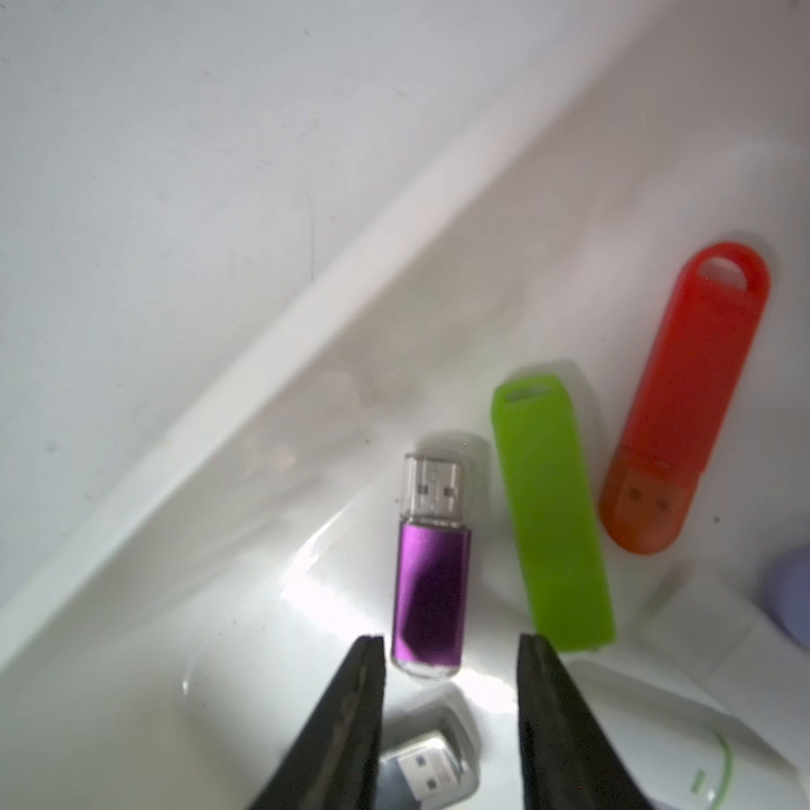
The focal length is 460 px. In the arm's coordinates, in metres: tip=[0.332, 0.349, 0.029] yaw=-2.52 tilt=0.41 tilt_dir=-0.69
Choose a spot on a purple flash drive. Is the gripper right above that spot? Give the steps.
Purple flash drive: pixel (426, 603)
Spot straight below the gripper: (447, 630)
Offset right in the picture ~ -0.005 m
Offset up in the picture ~ 0.006 m
Picture right, in the arm's axes = (cos(yaw), sin(yaw)) = (cos(-2.52), sin(-2.52)) = (-0.813, -0.582)
Picture up, in the arm's axes = (-sin(yaw), cos(yaw)) = (0.582, -0.813)
Move = offset right * picture right + offset up * picture up = -0.005 * (-0.813, -0.582) + 0.006 * (0.582, -0.813) = (0.008, -0.002) m
New position = tip + move = (0.332, 0.349) + (0.008, -0.002) = (0.340, 0.347) m
Length of the move = sqrt(0.008**2 + (-0.002)**2) = 0.008 m
Lined up (within 0.02 m)? 0.008 < 0.02, so yes
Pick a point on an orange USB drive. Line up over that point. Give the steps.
Orange USB drive: pixel (719, 299)
Spot straight below the gripper: (447, 630)
Offset right in the picture ~ 0.056 m
Offset up in the picture ~ 0.071 m
Picture right, in the arm's axes = (cos(yaw), sin(yaw)) = (cos(-2.52), sin(-2.52)) = (-0.813, -0.582)
Picture up, in the arm's axes = (-sin(yaw), cos(yaw)) = (0.582, -0.813)
Move = offset right * picture right + offset up * picture up = 0.056 * (-0.813, -0.582) + 0.071 * (0.582, -0.813) = (-0.004, -0.090) m
New position = tip + move = (0.332, 0.349) + (-0.004, -0.090) = (0.328, 0.259) m
Length of the move = sqrt((-0.004)**2 + (-0.090)**2) = 0.090 m
Lined up to begin with (within 0.02 m)? 0.090 >= 0.02, so no
